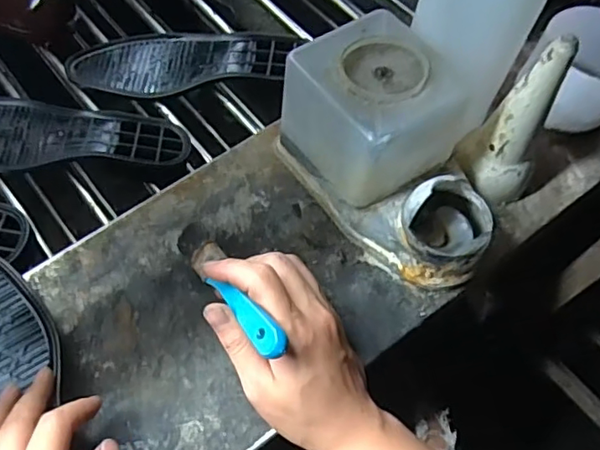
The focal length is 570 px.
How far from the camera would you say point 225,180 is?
528 mm

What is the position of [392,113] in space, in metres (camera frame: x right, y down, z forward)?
(0.063, -0.078, 0.423)

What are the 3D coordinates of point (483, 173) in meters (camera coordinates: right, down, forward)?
(0.153, -0.042, 0.515)

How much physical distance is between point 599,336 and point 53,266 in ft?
2.145

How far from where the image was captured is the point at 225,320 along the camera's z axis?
0.374 meters

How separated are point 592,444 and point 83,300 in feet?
2.434

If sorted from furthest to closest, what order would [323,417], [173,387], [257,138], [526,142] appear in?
1. [257,138]
2. [526,142]
3. [173,387]
4. [323,417]

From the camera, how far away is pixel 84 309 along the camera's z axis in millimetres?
446

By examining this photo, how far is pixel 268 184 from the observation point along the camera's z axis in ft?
1.724

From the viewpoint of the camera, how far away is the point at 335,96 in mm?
436

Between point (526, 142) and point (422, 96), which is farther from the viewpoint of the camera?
point (526, 142)

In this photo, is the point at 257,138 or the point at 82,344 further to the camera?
the point at 257,138

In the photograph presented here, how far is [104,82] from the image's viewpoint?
2.093 feet

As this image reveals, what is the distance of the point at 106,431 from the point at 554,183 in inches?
17.48

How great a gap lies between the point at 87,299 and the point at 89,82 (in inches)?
11.71

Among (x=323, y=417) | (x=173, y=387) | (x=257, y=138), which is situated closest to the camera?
(x=323, y=417)

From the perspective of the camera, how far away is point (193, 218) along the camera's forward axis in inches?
19.84

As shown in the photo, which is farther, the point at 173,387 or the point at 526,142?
the point at 526,142

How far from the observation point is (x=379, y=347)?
1.498ft

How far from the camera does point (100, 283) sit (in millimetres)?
460

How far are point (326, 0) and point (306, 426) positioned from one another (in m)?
0.559

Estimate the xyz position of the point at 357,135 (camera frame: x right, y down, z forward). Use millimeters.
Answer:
(39, -63, 421)

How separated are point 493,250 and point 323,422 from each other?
0.233 meters
